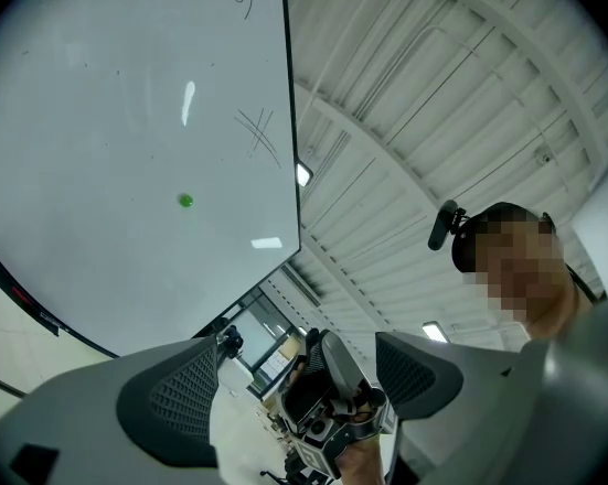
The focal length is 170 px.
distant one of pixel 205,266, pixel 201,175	Pixel 205,266.
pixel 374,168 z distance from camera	1.56 metres.
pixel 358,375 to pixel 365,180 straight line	1.85 metres.
